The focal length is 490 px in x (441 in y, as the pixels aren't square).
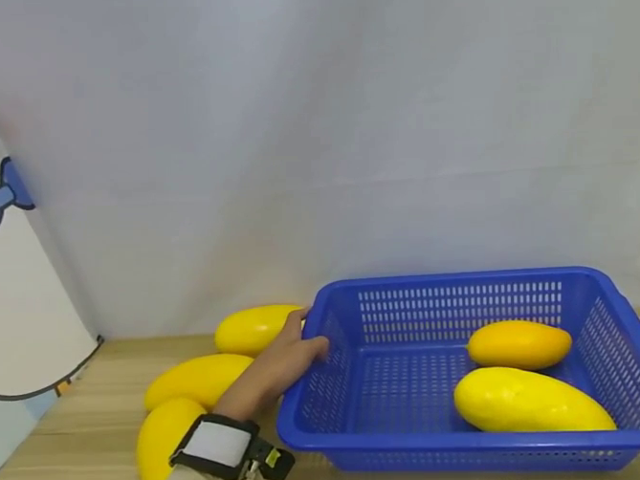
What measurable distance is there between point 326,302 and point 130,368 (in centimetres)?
32.6

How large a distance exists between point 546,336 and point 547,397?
106mm

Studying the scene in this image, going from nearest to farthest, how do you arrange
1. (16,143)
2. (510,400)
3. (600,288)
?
1. (510,400)
2. (600,288)
3. (16,143)

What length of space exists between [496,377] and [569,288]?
6.85 inches

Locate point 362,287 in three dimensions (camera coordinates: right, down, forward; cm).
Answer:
(5.5, 6.8, 62.0)

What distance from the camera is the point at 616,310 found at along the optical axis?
0.472 m

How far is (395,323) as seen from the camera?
0.628 metres

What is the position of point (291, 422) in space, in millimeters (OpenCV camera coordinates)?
(-25, 180, 430)

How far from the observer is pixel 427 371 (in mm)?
586

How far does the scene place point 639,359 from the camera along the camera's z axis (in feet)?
1.374

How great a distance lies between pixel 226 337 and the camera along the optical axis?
0.662 meters

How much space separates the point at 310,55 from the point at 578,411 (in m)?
0.494

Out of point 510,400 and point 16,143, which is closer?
point 510,400

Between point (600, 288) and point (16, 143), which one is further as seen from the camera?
point (16, 143)

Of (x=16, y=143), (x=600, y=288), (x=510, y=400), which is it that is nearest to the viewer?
(x=510, y=400)

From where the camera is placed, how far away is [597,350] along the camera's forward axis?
50.4 centimetres

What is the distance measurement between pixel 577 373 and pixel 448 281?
0.189 meters

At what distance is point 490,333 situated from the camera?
547 mm

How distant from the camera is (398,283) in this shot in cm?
61.4

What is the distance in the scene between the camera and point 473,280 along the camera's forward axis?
0.585 m

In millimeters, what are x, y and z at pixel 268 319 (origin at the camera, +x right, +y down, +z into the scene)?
(-68, 121, 668)

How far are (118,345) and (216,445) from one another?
418mm
